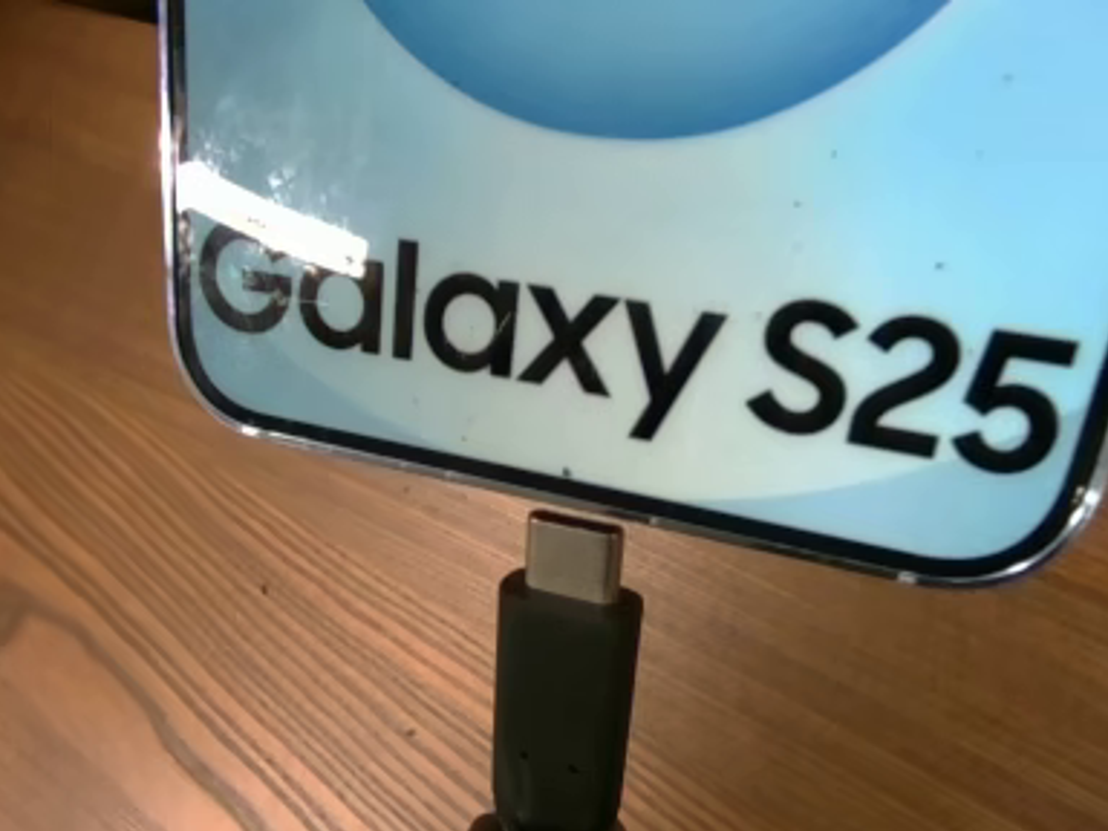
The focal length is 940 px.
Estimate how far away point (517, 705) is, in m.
0.09
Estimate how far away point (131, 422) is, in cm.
49.5
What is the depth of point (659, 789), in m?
0.34
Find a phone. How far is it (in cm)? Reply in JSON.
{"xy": [691, 264], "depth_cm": 6.1}
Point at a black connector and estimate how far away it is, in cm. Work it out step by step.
Location: (569, 621)
Edges: (496, 675), (632, 681)
Size in pixels = √((632 − 496)² + (681 − 675)²) = 136 px
True size ≈ 1.2 cm
Depth = focal length × true size ÷ size in pixels = 940 × 1.2 ÷ 136 = 8.3 cm
